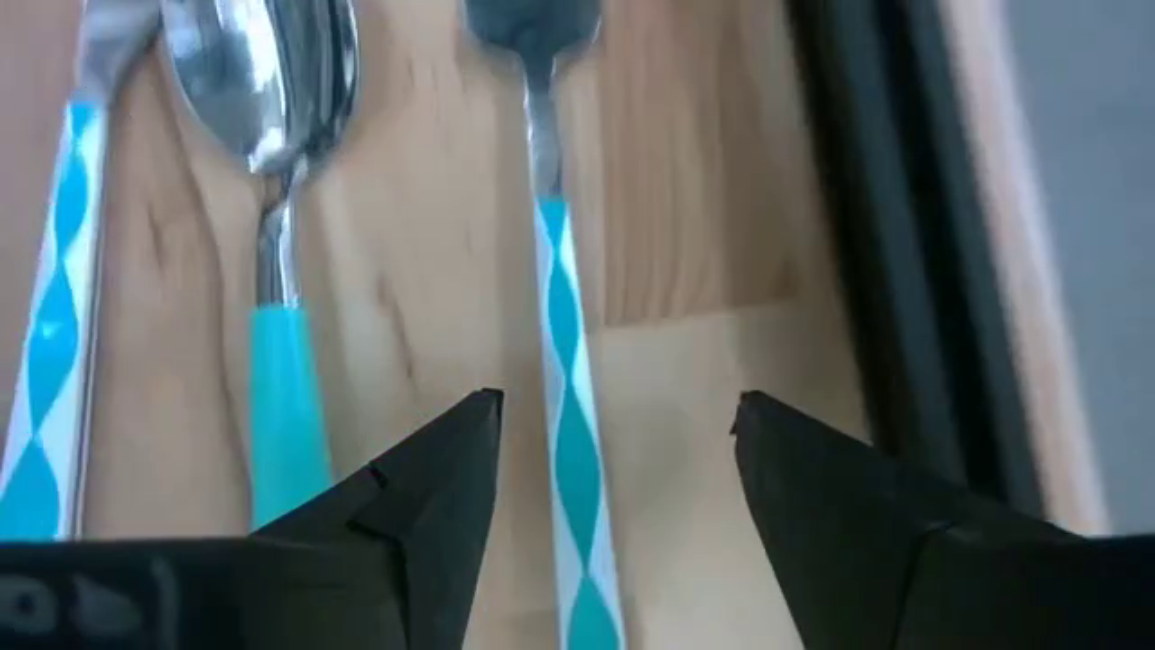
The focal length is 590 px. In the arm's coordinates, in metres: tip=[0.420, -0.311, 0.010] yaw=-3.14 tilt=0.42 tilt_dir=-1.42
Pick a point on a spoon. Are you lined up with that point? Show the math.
Spoon: at (535, 27)
Spot straight below the gripper: (628, 418)
Gap right in the picture ≈ -0.020 m
Gap up in the picture ≈ 0.083 m
Picture right, in the arm's axes = (cos(yaw), sin(yaw)) = (cos(-3.14), sin(-3.14)) = (-1.000, -0.002)
Picture up, in the arm's axes = (-sin(yaw), cos(yaw)) = (0.002, -1.000)
Move = gap right * picture right + gap up * picture up = -0.020 * (-1.000, -0.002) + 0.083 * (0.002, -1.000) = (0.020, -0.083) m
New position = tip + move = (0.420, -0.311) + (0.020, -0.083) = (0.440, -0.394) m
Distance to move = sqrt(0.020^2 + (-0.083)^2) = 0.085 m
Lined up (within 0.02 m)? 0.085 >= 0.02, so no
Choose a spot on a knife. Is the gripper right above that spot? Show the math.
Knife: at (46, 445)
Spot straight below the gripper: (628, 418)
Gap right in the picture ≈ -0.120 m
Gap up in the picture ≈ -0.006 m
Picture right, in the arm's axes = (cos(yaw), sin(yaw)) = (cos(-3.14), sin(-3.14)) = (-1.000, -0.002)
Picture up, in the arm's axes = (-sin(yaw), cos(yaw)) = (0.002, -1.000)
Move = gap right * picture right + gap up * picture up = -0.120 * (-1.000, -0.002) + (-0.006) * (0.002, -1.000) = (0.120, 0.006) m
New position = tip + move = (0.420, -0.311) + (0.120, 0.006) = (0.540, -0.305) m
Distance to move = sqrt(0.120^2 + 0.006^2) = 0.120 m
Lined up (within 0.02 m)? 0.120 >= 0.02, so no
